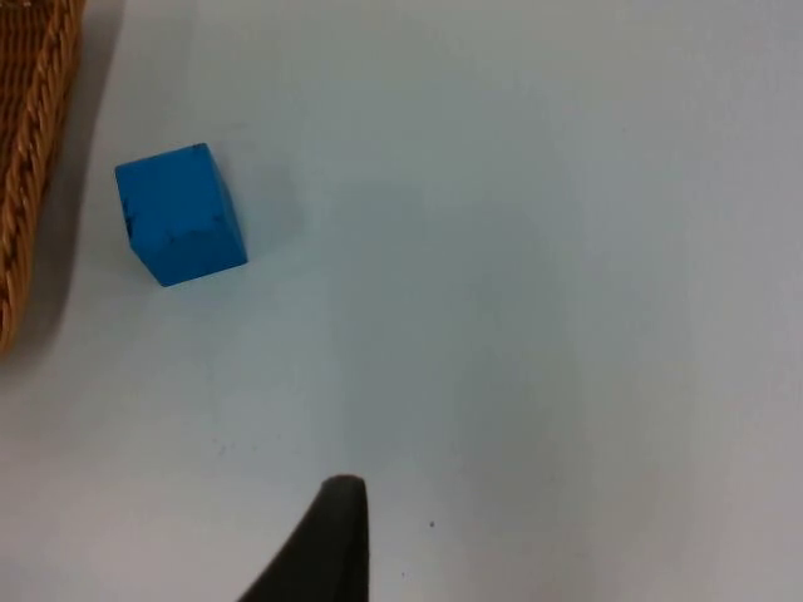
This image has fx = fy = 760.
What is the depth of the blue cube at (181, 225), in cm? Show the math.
Real span ≈ 6.8 cm
Endpoints: (162, 155), (196, 278)
Apparent span = sqrt((196 - 162)^2 + (278 - 155)^2) = 128 px
Distance from the camera = focal length * real span / apparent span = 760 * 6.8 / 128 = 40.4 cm
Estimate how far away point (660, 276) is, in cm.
41.8
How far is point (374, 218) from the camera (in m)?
0.438
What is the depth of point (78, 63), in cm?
48.4
